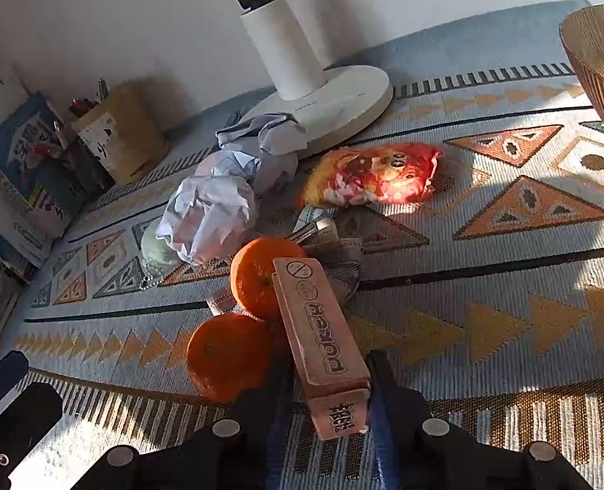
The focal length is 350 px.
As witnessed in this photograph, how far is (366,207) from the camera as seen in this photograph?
7.98 inches

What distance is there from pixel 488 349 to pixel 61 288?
1.373 ft

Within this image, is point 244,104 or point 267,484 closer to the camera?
point 267,484

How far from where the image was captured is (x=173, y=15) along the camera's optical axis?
0.34 metres

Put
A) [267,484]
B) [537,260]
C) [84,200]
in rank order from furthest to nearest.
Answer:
1. [84,200]
2. [537,260]
3. [267,484]

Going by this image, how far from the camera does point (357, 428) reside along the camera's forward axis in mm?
107

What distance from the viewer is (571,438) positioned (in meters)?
0.08

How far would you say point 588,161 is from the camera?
15.1 cm

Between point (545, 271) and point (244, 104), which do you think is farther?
point (244, 104)

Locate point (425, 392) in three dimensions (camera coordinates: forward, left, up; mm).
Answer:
(119, -46, -55)

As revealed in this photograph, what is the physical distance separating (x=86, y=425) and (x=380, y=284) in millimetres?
210

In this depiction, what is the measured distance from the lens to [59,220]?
1.546 ft

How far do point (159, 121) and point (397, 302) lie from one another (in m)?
0.45

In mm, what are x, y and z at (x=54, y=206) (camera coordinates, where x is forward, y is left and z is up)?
(462, 396, 69)

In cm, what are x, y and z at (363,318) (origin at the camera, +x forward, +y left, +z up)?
(15.4, -2.8, -3.3)

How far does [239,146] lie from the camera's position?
22.3 cm

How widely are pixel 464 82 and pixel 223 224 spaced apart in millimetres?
231

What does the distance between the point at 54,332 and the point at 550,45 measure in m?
0.57

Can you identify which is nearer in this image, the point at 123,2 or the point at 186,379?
the point at 186,379

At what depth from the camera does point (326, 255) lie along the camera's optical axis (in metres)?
0.17

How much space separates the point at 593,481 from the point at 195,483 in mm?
122

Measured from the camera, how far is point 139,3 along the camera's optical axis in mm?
329

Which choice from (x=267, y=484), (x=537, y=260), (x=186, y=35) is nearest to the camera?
(x=267, y=484)
